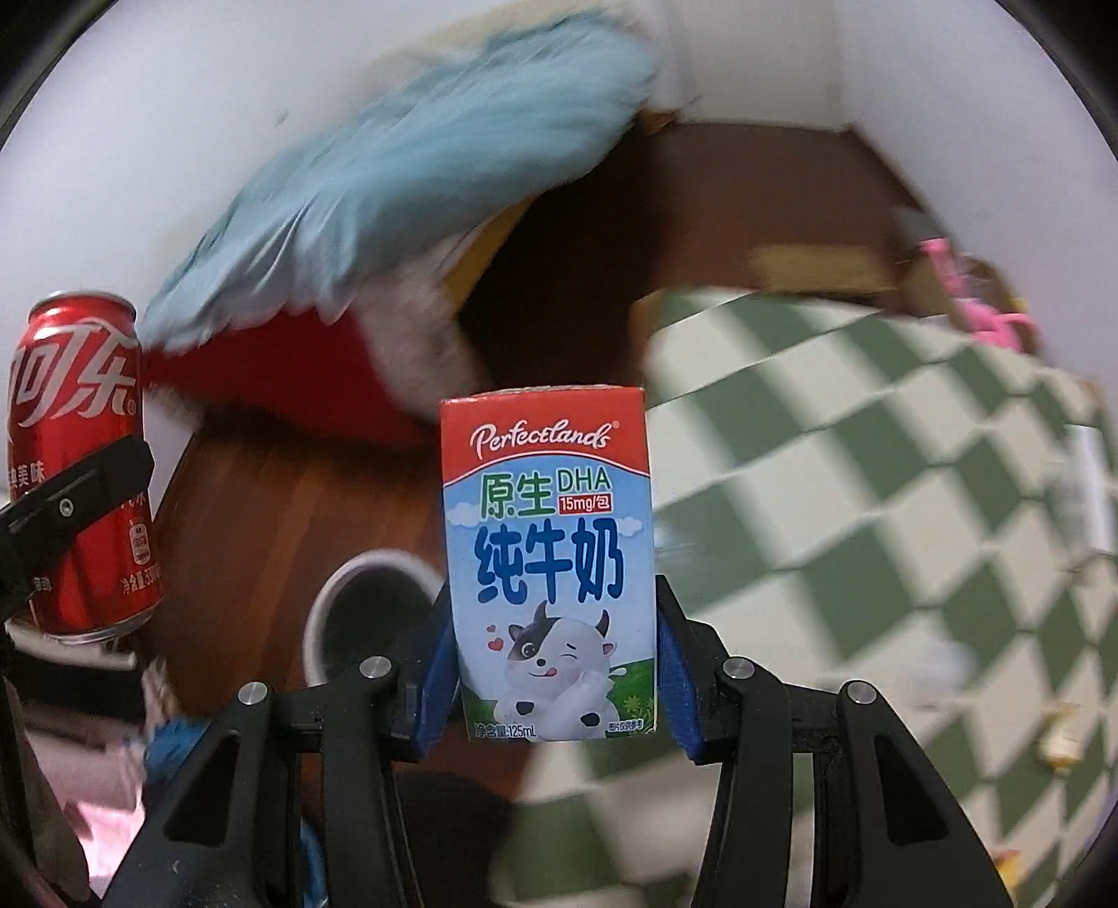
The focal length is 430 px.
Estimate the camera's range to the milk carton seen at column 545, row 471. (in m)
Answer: roughly 0.100 meters
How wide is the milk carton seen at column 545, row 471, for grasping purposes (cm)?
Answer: roughly 4.8 centimeters
